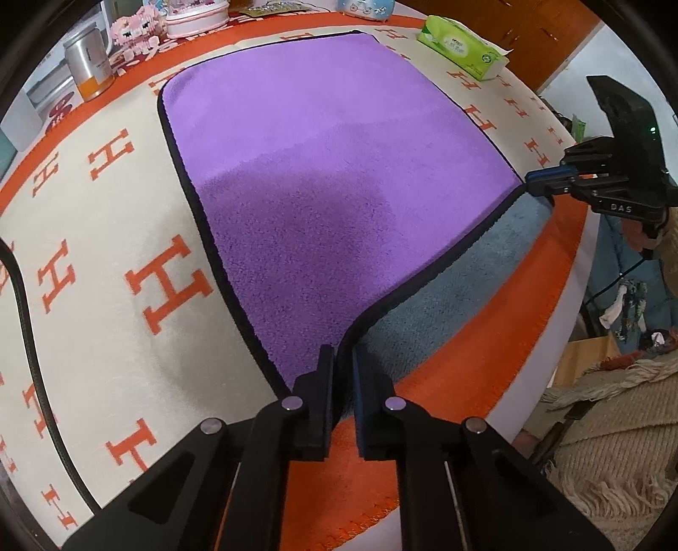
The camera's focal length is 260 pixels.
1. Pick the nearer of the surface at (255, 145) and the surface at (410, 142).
surface at (255, 145)
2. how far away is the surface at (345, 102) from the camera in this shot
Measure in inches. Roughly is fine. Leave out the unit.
7
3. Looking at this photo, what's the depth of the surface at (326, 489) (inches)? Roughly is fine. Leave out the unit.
5
